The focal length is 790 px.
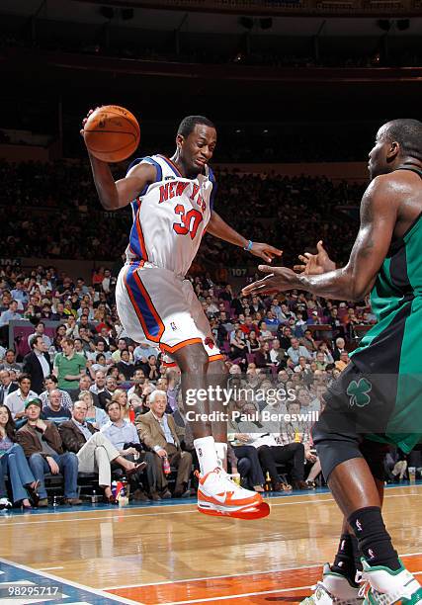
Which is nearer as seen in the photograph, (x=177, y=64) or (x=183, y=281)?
(x=183, y=281)

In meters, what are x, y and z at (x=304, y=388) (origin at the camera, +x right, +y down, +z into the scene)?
(1.40, 1.29, 11.72)

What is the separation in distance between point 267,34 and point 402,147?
23.3 m

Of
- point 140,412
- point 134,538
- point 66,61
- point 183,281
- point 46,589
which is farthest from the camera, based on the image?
point 66,61

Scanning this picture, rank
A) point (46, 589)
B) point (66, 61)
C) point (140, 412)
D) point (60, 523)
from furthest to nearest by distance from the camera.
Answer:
point (66, 61) → point (140, 412) → point (60, 523) → point (46, 589)

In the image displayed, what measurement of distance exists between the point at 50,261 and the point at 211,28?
9759 millimetres

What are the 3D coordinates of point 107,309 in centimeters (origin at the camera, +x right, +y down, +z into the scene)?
(-200, 14, 1516)

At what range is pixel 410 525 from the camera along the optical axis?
22.4ft

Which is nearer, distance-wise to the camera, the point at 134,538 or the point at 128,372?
the point at 134,538

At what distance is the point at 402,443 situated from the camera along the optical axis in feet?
10.4

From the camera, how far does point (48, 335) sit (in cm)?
1388

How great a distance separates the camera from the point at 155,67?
22859mm

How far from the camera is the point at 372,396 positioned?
10.2ft

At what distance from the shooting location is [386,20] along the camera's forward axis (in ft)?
81.3

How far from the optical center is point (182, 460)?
390 inches

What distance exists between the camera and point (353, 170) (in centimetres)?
2739

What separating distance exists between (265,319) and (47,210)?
27.8ft

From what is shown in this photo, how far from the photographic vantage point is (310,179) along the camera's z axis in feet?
86.1

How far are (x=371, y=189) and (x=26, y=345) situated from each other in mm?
10998

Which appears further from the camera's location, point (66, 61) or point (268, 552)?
point (66, 61)

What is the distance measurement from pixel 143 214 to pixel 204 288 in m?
13.6

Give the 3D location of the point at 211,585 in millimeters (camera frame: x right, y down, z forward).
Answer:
(0, 1546, 4289)

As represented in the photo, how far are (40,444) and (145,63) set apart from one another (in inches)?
632
